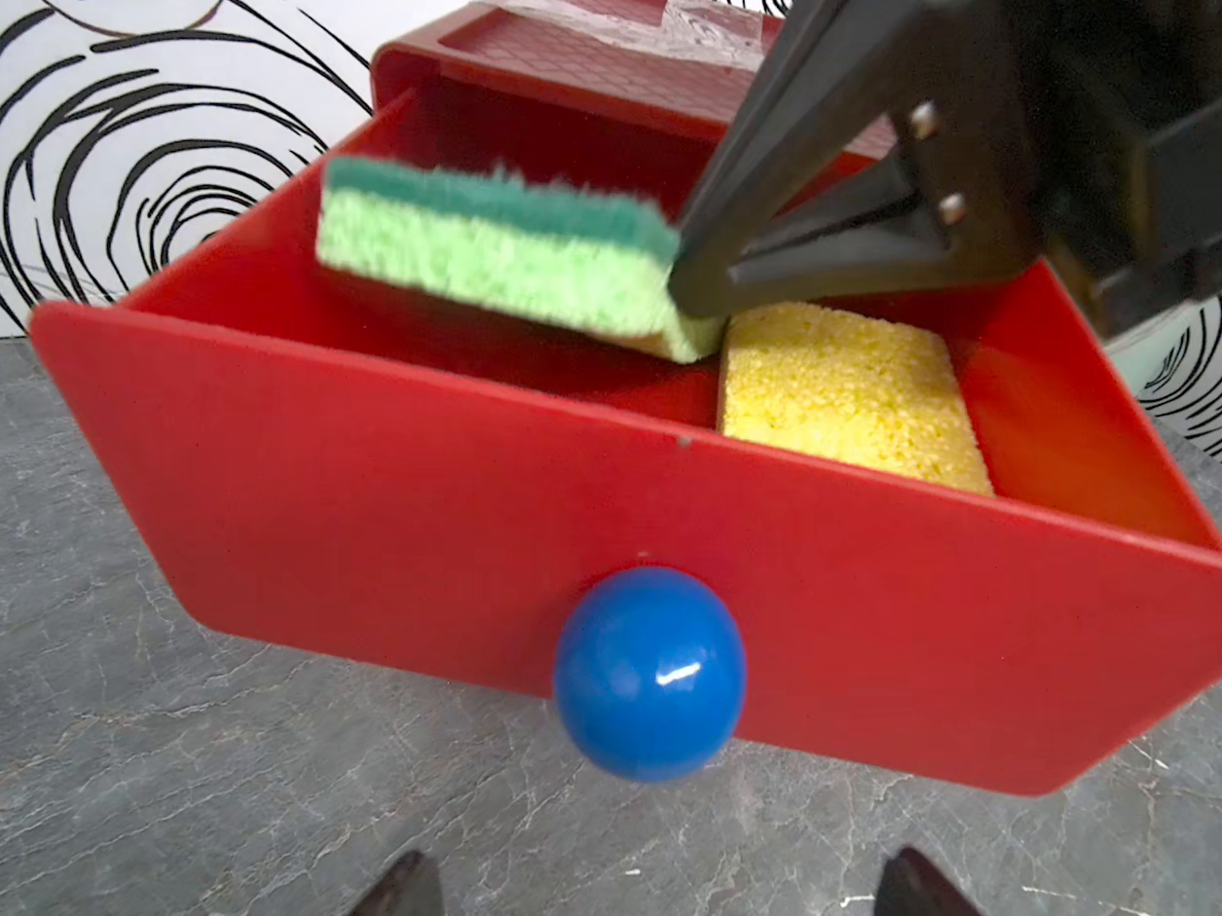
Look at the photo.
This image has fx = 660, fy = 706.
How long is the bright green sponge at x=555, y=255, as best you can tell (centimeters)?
7.3
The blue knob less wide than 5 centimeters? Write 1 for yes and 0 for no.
1
